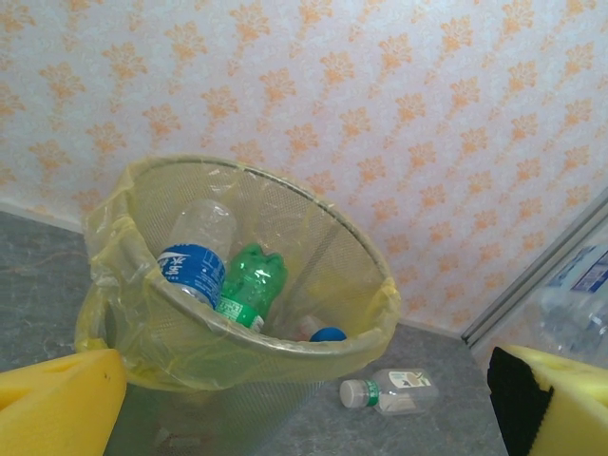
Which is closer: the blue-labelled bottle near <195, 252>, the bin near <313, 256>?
The blue-labelled bottle.

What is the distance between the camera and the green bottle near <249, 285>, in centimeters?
36.8 cm.

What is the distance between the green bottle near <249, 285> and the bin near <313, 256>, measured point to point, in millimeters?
117 mm.

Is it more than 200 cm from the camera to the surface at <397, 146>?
No.

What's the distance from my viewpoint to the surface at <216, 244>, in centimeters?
35.6 cm.

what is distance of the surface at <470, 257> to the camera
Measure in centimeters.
82.5 cm.

